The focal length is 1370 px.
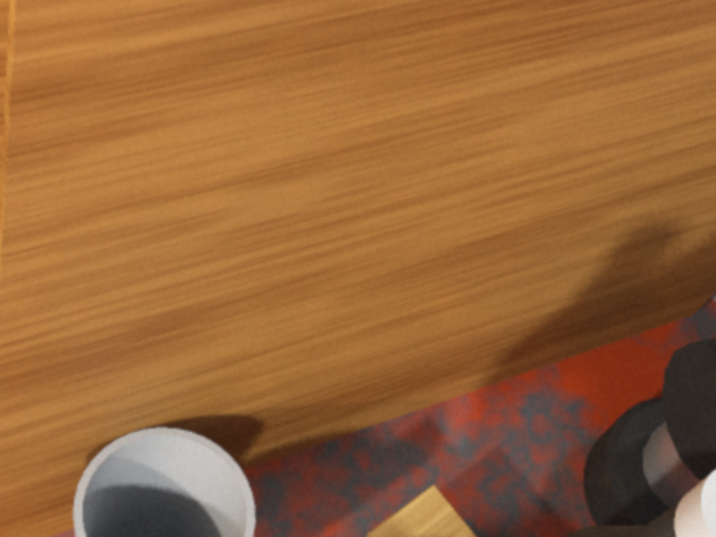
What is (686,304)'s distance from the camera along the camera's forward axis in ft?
2.26

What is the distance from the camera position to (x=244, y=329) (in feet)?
1.54

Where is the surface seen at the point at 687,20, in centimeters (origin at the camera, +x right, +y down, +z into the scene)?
(9.9, -7.5, 41.2)

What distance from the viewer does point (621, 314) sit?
2.142ft

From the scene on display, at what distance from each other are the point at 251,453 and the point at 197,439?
8.4cm

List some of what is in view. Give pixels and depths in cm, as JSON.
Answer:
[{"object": "cup", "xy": [159, 524], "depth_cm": 56.3}]

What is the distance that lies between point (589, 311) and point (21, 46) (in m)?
0.39

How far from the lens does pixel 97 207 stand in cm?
35.6

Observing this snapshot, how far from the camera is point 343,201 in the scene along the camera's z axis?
1.367ft

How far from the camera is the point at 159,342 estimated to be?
17.61 inches

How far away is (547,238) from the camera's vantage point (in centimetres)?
52.1

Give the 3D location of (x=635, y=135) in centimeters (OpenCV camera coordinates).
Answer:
(9.6, -4.6, 47.1)

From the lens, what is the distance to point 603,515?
62.3cm
